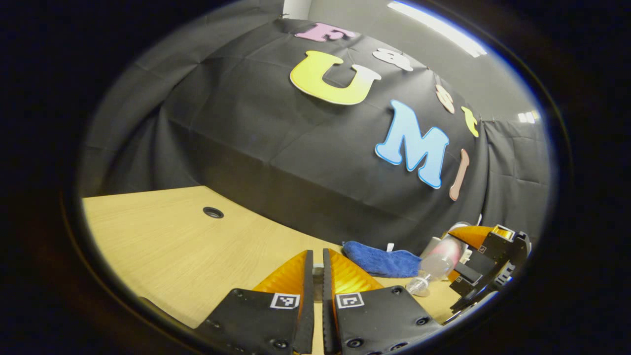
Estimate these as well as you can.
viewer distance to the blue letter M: 53.4 cm
